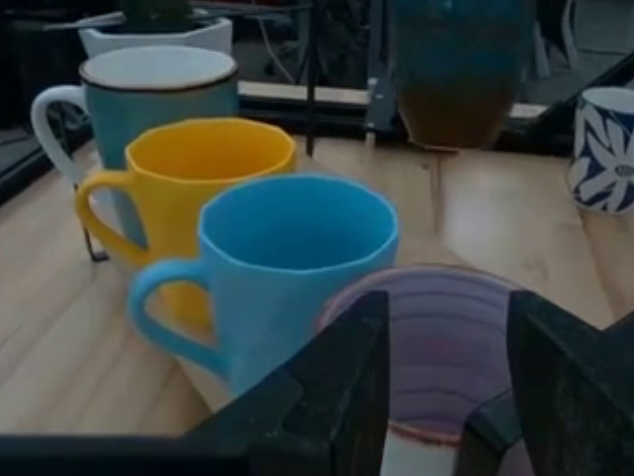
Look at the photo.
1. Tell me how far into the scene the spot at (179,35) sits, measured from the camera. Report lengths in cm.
57.6
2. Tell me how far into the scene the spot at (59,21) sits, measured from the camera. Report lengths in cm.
293.9
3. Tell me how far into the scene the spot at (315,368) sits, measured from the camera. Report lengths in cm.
7.6
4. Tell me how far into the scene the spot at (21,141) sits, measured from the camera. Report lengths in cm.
311.2
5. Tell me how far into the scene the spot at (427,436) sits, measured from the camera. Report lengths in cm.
16.7
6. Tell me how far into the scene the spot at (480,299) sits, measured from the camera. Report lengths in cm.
23.7
